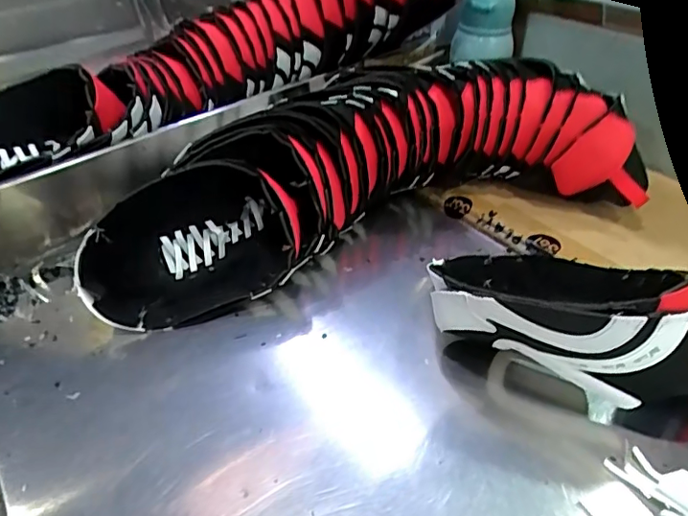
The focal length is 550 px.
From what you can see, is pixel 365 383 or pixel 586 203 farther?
pixel 586 203

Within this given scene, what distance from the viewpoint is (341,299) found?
0.543 m

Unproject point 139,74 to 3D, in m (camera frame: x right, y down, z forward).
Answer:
(-0.221, -0.198, 0.589)

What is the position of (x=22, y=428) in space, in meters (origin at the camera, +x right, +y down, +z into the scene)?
(-0.257, 0.136, 0.436)

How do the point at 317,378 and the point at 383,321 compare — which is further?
the point at 383,321

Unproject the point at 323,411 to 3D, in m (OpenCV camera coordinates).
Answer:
(-0.016, 0.120, 0.425)

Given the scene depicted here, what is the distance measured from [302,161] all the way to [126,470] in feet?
1.003

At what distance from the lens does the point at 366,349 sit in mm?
468

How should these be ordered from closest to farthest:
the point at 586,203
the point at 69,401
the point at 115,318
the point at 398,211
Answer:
the point at 69,401
the point at 115,318
the point at 586,203
the point at 398,211

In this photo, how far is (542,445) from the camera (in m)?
0.405

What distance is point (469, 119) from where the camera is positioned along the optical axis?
58.8cm

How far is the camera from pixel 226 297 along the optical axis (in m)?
0.525

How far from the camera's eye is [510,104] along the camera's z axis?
58.1 centimetres

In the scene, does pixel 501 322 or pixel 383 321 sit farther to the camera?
pixel 383 321

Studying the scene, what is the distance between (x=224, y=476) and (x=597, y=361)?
0.909 feet

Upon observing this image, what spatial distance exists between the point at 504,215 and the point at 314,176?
0.702ft

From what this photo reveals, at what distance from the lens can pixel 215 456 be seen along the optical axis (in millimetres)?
409

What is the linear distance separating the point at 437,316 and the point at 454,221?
19.3cm

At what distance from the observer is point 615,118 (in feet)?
1.803

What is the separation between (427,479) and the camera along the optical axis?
382 millimetres

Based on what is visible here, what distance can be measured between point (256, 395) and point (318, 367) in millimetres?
56

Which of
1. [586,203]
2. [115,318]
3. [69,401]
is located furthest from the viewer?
[586,203]

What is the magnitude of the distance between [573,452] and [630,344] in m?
0.092
